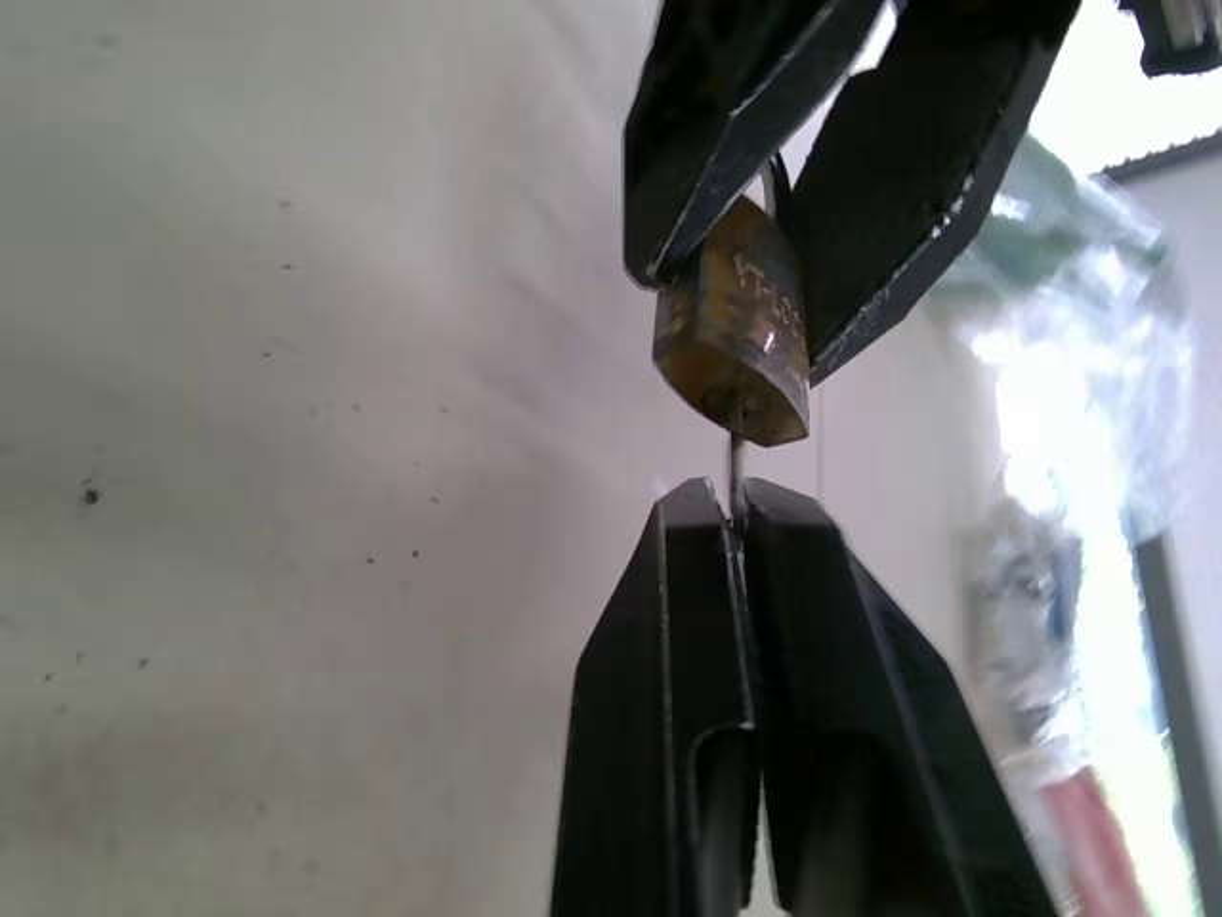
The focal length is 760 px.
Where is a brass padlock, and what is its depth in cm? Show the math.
Location: (732, 319)
Opposite edges: (717, 225), (738, 434)
Size in pixels = sqrt((738 - 717)^2 + (434 - 225)^2) = 210 px
Real size: about 2.5 cm
Depth = focal length * real size / size in pixels = 760 * 2.5 / 210 = 9.0 cm
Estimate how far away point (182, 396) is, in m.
0.102
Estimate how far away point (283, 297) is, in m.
0.119
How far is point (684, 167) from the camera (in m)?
0.081
